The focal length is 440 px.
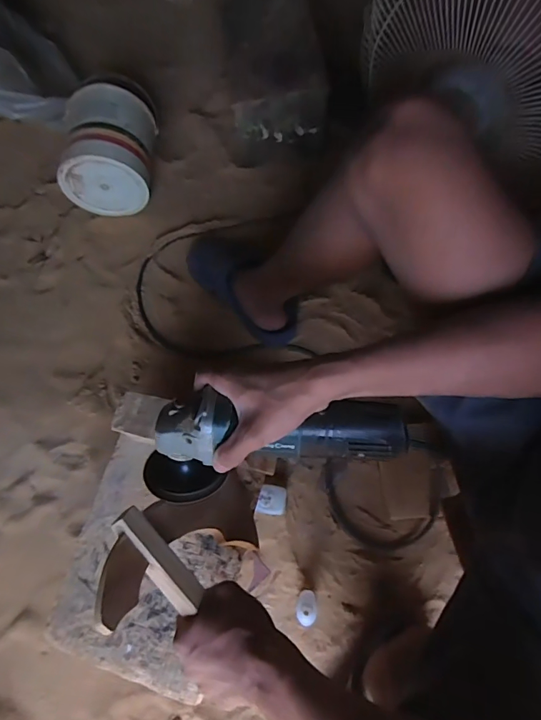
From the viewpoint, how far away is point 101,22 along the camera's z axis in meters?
1.145

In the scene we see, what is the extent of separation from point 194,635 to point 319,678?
0.119 meters

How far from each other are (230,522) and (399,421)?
0.751 feet

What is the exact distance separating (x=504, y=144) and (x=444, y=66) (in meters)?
0.113

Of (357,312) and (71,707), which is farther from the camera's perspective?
(357,312)

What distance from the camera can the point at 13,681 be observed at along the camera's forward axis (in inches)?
24.02

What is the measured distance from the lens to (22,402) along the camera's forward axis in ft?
2.589

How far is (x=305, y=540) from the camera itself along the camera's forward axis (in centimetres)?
68.0

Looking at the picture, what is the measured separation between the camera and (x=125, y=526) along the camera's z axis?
0.408 meters

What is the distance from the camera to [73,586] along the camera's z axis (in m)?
0.527

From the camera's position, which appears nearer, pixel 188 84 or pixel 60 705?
pixel 60 705

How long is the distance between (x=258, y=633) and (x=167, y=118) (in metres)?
1.045

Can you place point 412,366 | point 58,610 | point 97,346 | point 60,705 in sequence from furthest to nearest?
point 97,346, point 60,705, point 58,610, point 412,366

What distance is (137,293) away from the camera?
0.875 meters

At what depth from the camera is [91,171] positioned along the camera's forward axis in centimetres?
83.6

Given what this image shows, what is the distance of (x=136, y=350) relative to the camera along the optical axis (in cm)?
82.9

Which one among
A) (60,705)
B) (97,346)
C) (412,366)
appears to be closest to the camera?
(412,366)

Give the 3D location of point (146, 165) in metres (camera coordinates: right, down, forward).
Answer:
(-0.253, -0.398, 0.887)

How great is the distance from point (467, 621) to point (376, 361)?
0.834ft

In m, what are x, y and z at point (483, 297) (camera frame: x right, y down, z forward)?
(0.188, -0.055, 0.392)

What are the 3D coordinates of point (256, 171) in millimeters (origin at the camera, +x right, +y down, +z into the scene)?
(-32, -426, 991)

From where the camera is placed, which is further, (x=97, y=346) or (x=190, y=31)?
(x=190, y=31)

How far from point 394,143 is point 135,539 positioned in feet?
1.390
